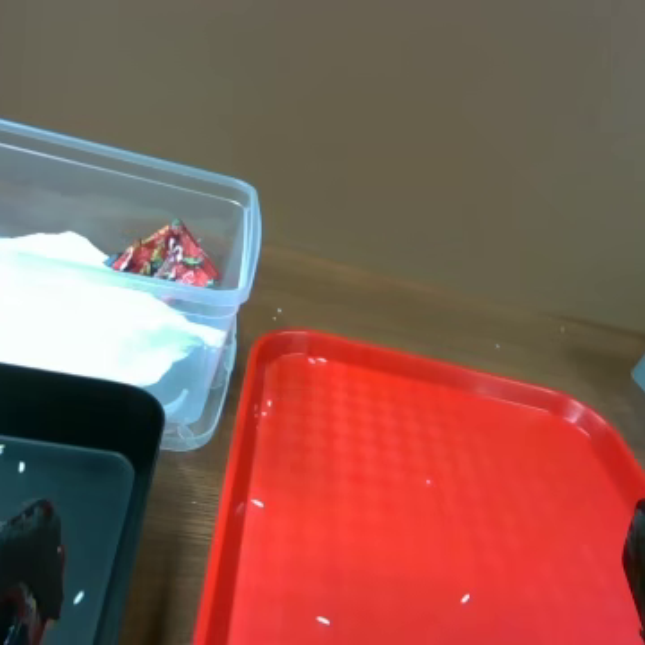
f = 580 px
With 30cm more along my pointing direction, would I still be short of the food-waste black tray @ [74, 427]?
no
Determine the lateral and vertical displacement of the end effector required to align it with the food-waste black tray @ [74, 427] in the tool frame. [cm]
In the end effector's frame, pointing the fingers straight at the food-waste black tray @ [74, 427] calls for a shift of 14.4cm left and 11.1cm down.
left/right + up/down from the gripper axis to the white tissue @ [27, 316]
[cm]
The sideways and vertical offset from the gripper's axis to the white tissue @ [27, 316] is 16.0cm left and 5.2cm down.
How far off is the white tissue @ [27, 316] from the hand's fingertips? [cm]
The white tissue @ [27, 316] lies roughly 25.4cm from the fingertips.
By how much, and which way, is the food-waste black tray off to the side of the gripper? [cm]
Centering the tool tip on the food-waste black tray calls for a sideways translation of 14.4cm left.
